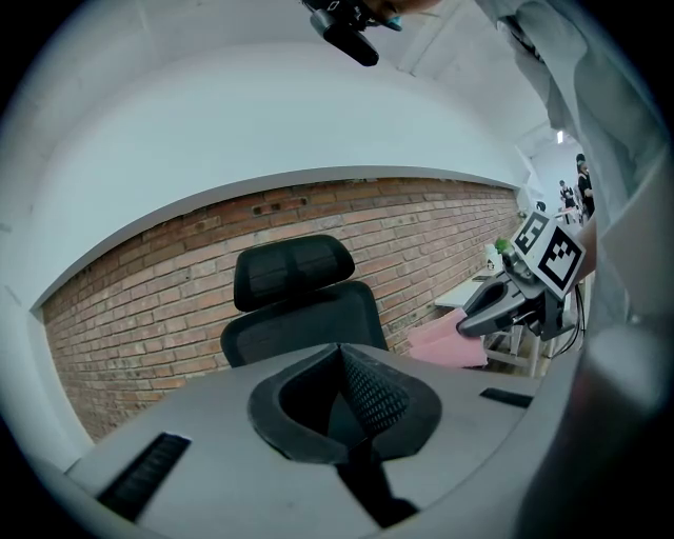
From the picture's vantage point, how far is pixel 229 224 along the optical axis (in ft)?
1.97

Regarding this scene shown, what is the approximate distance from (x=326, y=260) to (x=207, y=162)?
630mm

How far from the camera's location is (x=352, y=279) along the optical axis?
699 mm

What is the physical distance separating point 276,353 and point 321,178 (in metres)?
0.70

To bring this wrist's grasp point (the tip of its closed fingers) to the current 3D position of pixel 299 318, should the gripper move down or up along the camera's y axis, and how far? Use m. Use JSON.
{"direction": "down", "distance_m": 0.126}

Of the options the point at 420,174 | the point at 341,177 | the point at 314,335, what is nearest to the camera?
the point at 314,335

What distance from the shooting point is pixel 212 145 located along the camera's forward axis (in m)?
0.47

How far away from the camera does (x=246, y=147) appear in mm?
517

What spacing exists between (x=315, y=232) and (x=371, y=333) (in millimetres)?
481

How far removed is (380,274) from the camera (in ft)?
2.42

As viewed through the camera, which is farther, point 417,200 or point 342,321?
point 417,200

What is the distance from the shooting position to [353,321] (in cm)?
57.1

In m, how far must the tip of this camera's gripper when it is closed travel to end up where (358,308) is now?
0.51

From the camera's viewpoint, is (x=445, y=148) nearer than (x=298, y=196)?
No

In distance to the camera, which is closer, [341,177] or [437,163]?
[341,177]

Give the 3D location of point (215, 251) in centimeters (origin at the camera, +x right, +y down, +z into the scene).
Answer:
(-50.8, -6.3, 57.2)

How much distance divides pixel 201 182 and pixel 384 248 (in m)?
0.84

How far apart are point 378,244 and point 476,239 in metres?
0.93

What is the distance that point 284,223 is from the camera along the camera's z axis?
0.66 m

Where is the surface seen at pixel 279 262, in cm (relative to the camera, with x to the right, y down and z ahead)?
(-17.5, -1.1, 47.2)

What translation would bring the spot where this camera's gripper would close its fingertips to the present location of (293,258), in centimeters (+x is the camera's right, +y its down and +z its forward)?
(-14.5, -7.8, 38.2)

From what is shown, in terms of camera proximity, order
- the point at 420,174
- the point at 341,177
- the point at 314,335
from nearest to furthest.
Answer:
the point at 314,335 < the point at 341,177 < the point at 420,174

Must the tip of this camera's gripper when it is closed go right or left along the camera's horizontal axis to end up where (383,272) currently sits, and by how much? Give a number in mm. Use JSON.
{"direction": "right", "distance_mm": 218}

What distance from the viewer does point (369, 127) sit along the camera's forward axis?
2.286 feet

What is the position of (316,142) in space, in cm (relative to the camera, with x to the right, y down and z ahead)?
(-9.0, -55.3, 60.3)

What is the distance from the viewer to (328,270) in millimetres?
521

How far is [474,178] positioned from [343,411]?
1757 millimetres
